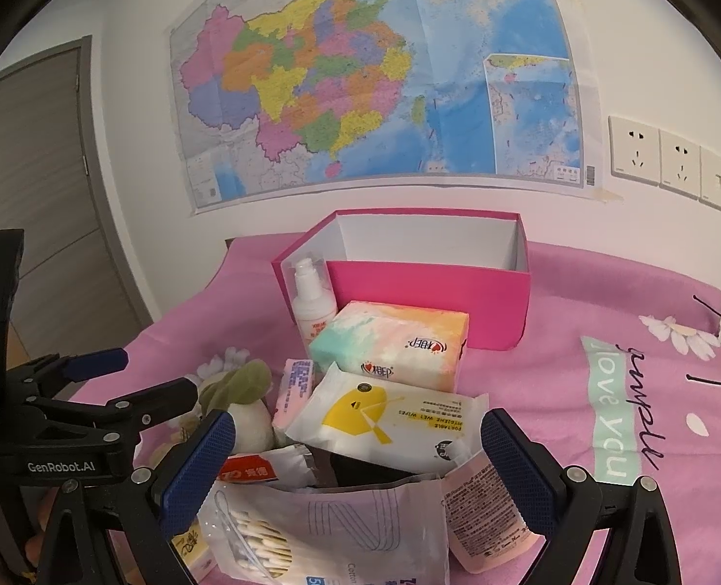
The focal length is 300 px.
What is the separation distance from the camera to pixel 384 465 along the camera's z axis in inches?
5.81

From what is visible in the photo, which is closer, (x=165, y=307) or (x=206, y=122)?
(x=206, y=122)

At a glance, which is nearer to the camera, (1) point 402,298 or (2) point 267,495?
(2) point 267,495

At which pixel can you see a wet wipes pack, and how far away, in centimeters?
(396,421), 17.4 centimeters

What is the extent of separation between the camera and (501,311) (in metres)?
0.252

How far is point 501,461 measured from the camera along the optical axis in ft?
0.261

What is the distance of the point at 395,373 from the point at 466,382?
0.075 meters

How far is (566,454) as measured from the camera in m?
0.156

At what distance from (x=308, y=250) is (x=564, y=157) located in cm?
38.4

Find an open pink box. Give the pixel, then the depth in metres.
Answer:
(428, 294), 0.273 metres

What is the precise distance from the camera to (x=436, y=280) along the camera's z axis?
10.38 inches

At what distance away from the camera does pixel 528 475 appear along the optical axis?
0.205 ft

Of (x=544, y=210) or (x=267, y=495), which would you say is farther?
(x=544, y=210)

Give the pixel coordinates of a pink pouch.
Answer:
(483, 508)

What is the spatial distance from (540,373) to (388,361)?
0.149 m

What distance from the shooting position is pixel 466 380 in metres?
0.246

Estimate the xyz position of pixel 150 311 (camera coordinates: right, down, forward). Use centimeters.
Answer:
(-104.1, 6.7, 122.8)

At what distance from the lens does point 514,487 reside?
0.223 feet

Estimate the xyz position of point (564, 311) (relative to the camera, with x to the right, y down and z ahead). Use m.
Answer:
(0.252, 0.017, 0.309)

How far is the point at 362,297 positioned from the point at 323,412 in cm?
14.4
